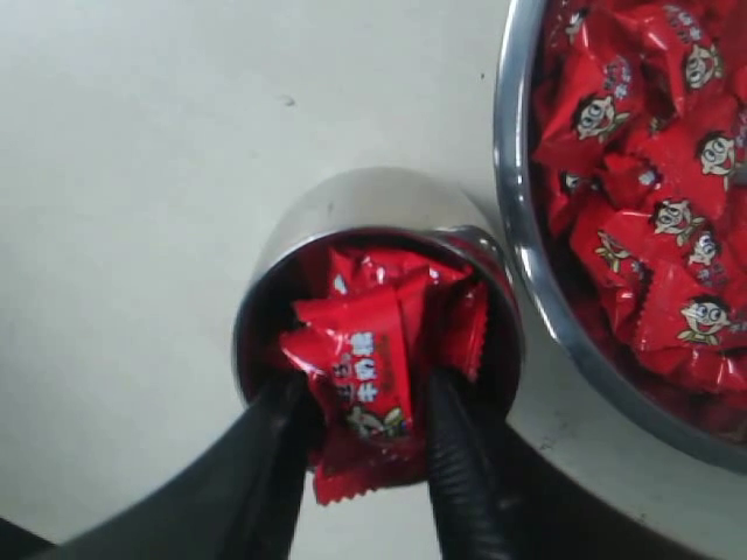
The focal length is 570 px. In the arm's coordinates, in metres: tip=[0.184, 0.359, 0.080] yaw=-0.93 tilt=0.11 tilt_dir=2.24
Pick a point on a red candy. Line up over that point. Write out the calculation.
Red candy: at (364, 379)
Going straight down, the gripper lands at: (369, 407)
Gap right in the image ~ -0.001 m
Gap up in the image ~ 0.007 m
Image right, in the arm's axes = (cos(yaw), sin(yaw)) = (cos(-0.93), sin(-0.93)) = (0.598, -0.802)
Image up, in the arm's axes = (-sin(yaw), cos(yaw)) = (0.802, 0.598)
Move = gap right * image right + gap up * image up = -0.001 * (0.598, -0.802) + 0.007 * (0.802, 0.598) = (0.005, 0.005) m
New position = tip + move = (0.184, 0.359) + (0.005, 0.005) = (0.189, 0.364) m
Length of the move = sqrt(0.005**2 + 0.005**2) = 0.007 m
Already lined up (within 0.02 m)? 0.007 < 0.02, so yes
